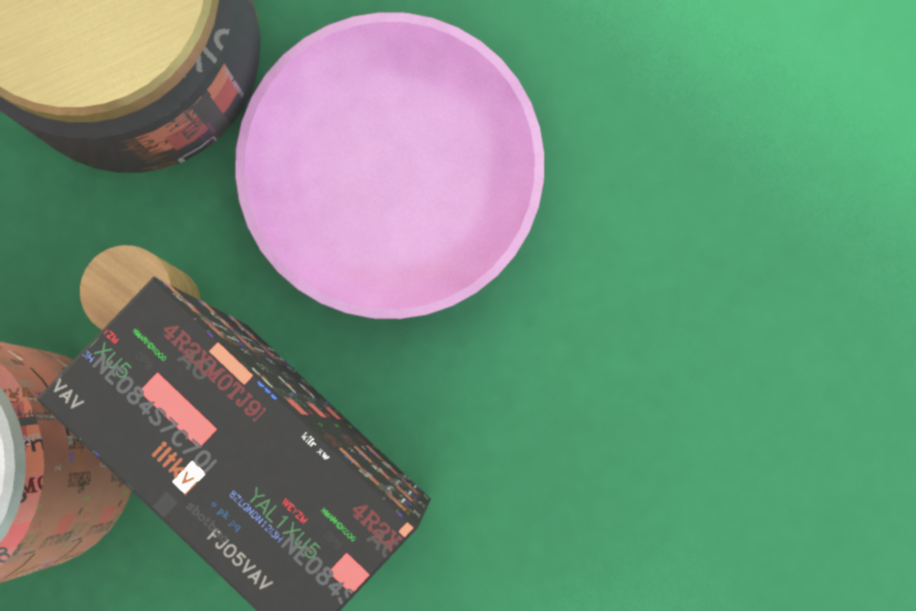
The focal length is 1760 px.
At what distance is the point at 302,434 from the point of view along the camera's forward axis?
40.0 cm

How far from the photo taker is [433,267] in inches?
22.73

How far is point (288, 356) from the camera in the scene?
0.582m

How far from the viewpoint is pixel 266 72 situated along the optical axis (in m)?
0.589

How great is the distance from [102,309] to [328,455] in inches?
5.79

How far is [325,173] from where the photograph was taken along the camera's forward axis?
1.912 feet

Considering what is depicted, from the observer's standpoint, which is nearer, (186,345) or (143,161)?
(186,345)

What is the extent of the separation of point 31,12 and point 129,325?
0.135 meters

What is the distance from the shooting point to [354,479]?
1.310 ft

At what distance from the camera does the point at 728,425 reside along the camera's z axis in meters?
0.581

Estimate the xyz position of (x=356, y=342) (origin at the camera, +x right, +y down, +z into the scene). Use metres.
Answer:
(-0.034, 0.012, 0.583)

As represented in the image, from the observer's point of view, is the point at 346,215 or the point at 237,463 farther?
the point at 346,215

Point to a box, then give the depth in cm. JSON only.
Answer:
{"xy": [236, 452], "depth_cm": 40.0}

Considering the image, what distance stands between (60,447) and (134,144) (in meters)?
0.108

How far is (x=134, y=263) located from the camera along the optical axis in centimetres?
52.2

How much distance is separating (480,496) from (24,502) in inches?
7.08

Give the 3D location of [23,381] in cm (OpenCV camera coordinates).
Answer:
(-11.3, 2.0, 45.5)

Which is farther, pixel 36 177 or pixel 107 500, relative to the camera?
pixel 36 177
